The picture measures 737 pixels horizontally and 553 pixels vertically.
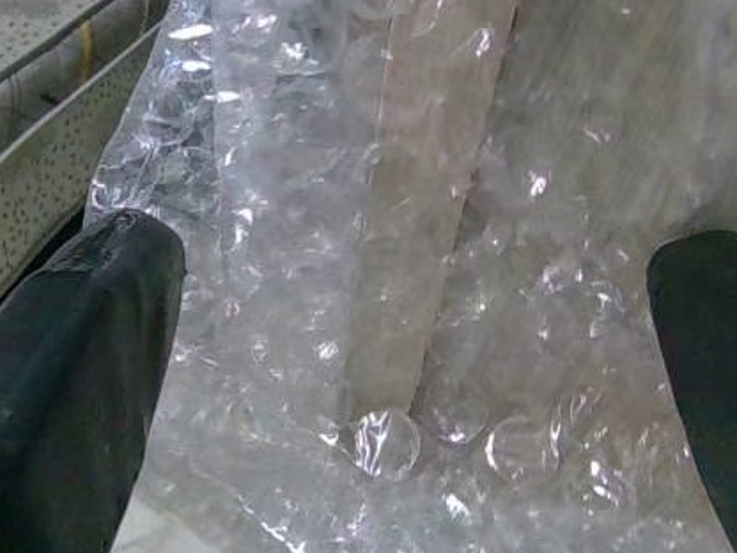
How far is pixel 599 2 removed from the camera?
0.265ft

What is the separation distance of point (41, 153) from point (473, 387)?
78.0 cm

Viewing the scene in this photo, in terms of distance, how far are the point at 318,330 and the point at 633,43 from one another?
0.221 feet

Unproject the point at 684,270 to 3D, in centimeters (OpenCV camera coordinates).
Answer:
(3.9, -0.1, 9.0)

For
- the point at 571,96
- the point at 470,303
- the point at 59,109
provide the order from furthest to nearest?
1. the point at 59,109
2. the point at 470,303
3. the point at 571,96

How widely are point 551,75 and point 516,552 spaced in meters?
0.085

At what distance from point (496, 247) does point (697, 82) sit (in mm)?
34

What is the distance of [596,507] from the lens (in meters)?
0.123

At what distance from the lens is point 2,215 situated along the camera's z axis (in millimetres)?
747

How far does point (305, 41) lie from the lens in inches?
3.79

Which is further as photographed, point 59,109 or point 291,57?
point 59,109

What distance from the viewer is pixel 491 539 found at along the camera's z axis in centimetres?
12.9

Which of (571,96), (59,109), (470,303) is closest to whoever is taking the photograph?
(571,96)

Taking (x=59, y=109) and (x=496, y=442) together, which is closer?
(x=496, y=442)

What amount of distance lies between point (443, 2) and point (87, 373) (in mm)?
57

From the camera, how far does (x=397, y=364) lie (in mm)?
115

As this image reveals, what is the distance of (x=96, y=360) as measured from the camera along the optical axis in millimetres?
68

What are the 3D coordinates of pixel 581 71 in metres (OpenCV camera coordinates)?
(0.026, -0.025, 0.087)

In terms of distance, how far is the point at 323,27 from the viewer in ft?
0.311

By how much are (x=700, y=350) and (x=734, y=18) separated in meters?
0.038

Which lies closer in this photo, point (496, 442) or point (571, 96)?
point (571, 96)

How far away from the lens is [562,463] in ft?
0.397

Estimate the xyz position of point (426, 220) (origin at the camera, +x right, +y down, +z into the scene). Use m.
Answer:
(0.008, -0.008, 0.102)
